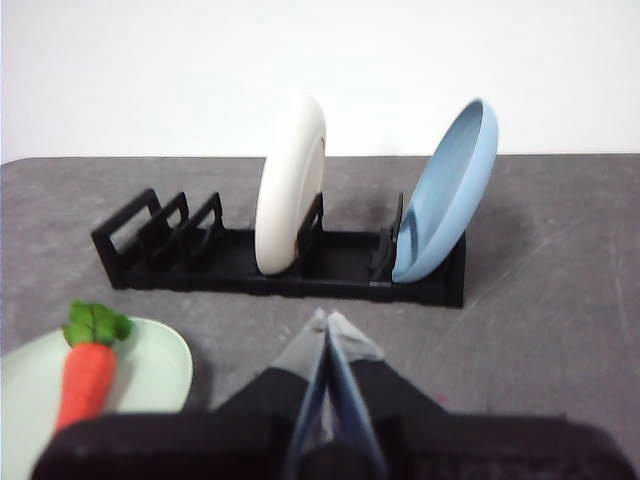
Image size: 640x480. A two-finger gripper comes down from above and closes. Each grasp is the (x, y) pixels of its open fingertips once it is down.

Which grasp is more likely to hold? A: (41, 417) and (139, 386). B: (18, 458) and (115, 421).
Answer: A

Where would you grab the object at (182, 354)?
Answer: [[52, 414], [131, 374]]

